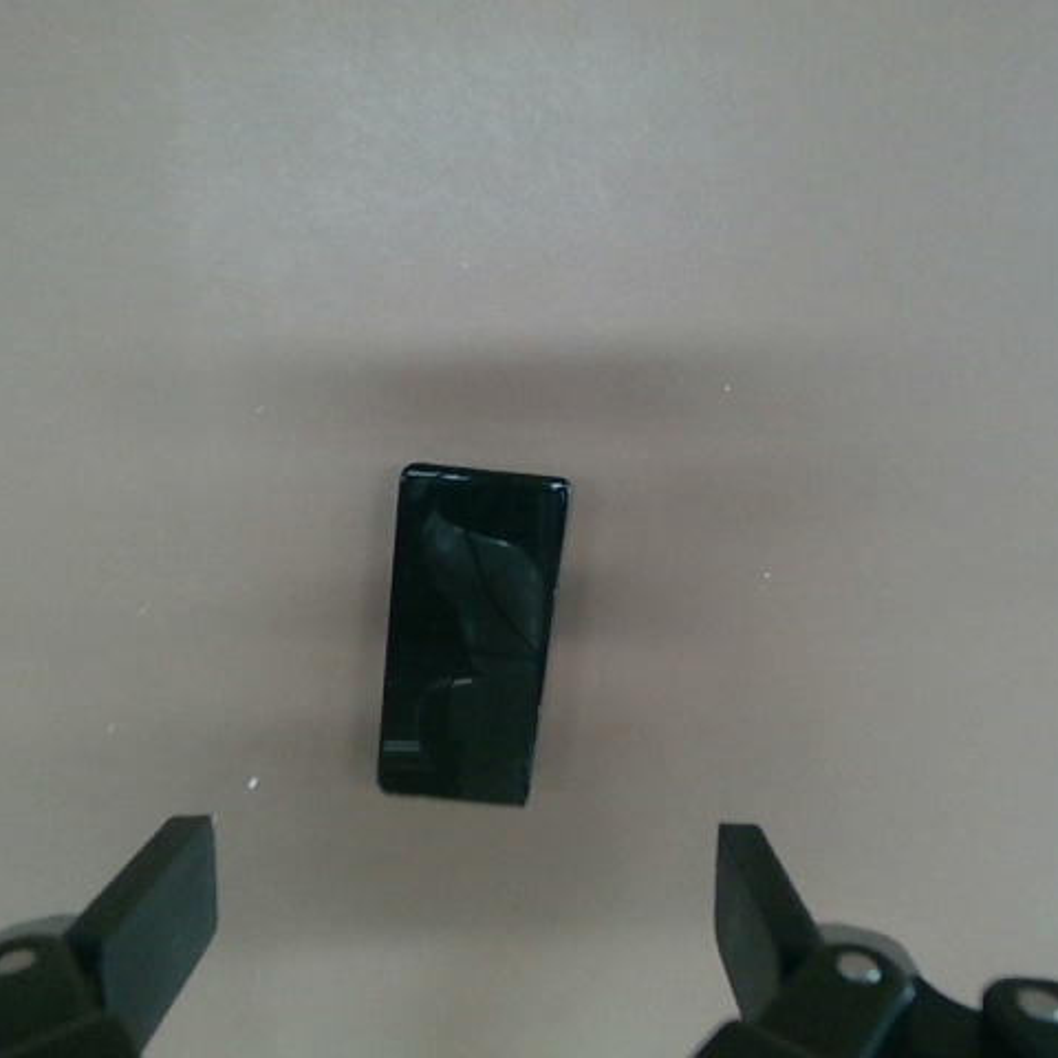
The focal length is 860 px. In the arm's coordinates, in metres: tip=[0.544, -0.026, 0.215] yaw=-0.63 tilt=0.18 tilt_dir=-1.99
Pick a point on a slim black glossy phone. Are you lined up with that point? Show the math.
Slim black glossy phone: pixel (477, 545)
Spot straight below the gripper: (481, 536)
Error right in the image ≈ -0.002 m
Error up in the image ≈ -0.004 m
Image right, in the arm's axes = (cos(yaw), sin(yaw)) = (cos(-0.63), sin(-0.63)) = (0.808, -0.589)
Image up, in the arm's axes = (-sin(yaw), cos(yaw)) = (0.589, 0.808)
Move = error right · image right + error up · image up = -0.002 · (0.808, -0.589) + (-0.004) · (0.589, 0.808) = (-0.004, -0.002) m
New position = tip + move = (0.544, -0.026) + (-0.004, -0.002) = (0.540, -0.028) m
Distance to move = √((-0.004)² + (-0.002)²) = 0.004 m
Lined up (within 0.02 m)? 0.004 < 0.02, so yes
